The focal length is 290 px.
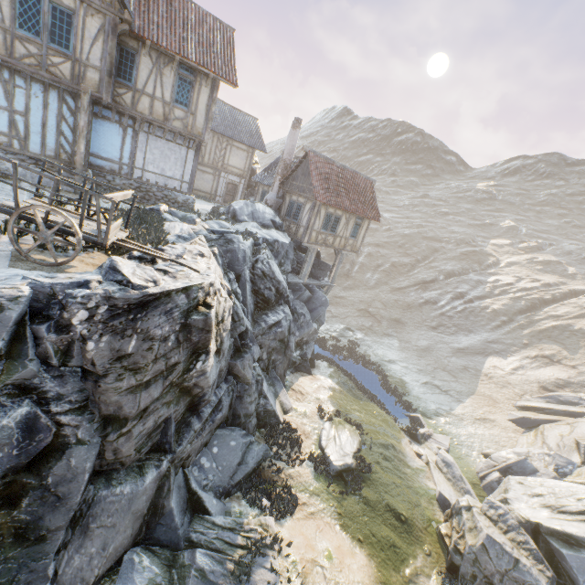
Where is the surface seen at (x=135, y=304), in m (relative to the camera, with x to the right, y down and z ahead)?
(-3.00, 0.24, 5.60)

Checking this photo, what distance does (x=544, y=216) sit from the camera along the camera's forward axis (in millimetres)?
71625

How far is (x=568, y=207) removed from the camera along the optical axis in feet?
247

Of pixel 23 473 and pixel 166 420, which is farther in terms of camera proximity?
pixel 166 420

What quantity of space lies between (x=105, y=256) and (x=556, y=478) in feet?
76.1

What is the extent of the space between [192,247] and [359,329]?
92.7 ft

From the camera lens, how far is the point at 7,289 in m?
4.44

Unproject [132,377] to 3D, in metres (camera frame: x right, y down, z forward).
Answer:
(-3.16, 1.67, 5.79)

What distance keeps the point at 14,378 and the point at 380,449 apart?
16157 millimetres

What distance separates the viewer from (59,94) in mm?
11531

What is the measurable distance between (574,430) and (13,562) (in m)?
28.3

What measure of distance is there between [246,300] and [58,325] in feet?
27.5

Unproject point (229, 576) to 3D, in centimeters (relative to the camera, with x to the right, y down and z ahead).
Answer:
(-167, 757, 780)

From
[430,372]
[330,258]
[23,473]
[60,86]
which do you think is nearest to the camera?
[23,473]

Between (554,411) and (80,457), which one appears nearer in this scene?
(80,457)

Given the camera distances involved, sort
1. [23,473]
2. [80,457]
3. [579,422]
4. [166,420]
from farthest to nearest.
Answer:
[579,422] > [166,420] > [80,457] > [23,473]

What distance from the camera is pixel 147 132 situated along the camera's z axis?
14.7 m

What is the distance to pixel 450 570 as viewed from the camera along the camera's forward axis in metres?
11.3

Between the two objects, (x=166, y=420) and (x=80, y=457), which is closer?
(x=80, y=457)

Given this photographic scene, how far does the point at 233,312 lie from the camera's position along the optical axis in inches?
386

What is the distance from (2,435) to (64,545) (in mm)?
3139

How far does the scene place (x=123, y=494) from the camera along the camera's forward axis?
6359 millimetres

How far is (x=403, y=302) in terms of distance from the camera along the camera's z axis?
39875 millimetres
